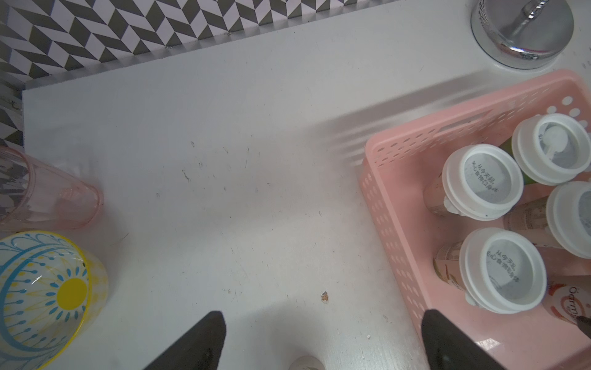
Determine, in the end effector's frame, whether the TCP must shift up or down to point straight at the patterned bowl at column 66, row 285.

Go down.

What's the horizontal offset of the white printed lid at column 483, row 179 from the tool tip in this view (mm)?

Looks like 178mm to the right.

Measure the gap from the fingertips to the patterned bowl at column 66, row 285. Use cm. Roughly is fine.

My estimate: 31cm.

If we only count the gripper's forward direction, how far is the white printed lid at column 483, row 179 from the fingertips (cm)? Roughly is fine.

Around 14cm to go.

